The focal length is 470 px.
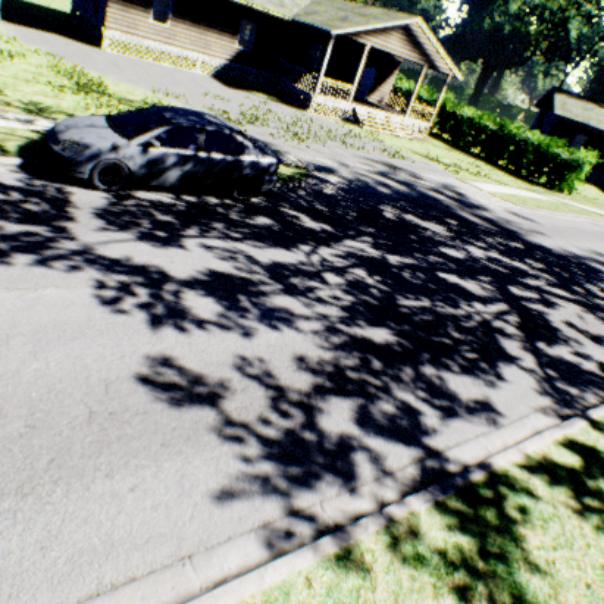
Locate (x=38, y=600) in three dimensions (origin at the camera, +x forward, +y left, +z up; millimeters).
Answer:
(3650, 1825, -2051)

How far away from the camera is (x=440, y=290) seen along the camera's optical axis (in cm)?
1015

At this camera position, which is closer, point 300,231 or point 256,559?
point 256,559

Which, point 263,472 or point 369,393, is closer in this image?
point 263,472

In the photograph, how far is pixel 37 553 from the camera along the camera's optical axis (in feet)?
12.7

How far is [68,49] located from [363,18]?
15683mm

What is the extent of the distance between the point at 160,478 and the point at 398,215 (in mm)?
11115

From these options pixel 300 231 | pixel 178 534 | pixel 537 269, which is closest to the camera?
pixel 178 534

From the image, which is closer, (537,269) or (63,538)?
(63,538)

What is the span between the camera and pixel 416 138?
3051 centimetres

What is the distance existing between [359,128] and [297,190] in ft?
51.9

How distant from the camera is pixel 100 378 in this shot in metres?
5.43

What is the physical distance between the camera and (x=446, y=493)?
5336 mm

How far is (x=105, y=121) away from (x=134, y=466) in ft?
25.5

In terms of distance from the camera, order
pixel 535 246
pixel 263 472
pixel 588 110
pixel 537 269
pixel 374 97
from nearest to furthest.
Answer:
1. pixel 263 472
2. pixel 537 269
3. pixel 535 246
4. pixel 374 97
5. pixel 588 110

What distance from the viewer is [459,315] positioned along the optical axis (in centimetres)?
940

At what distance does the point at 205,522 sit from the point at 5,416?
2.15 meters

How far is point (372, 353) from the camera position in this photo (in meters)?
7.38

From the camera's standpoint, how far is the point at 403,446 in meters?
5.92

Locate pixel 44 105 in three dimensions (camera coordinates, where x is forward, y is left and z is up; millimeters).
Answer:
(13042, 7227, 5603)

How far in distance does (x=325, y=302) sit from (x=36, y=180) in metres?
6.02

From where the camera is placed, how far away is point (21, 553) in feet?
12.6

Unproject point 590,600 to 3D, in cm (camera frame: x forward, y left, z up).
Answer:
(474, -277, -282)
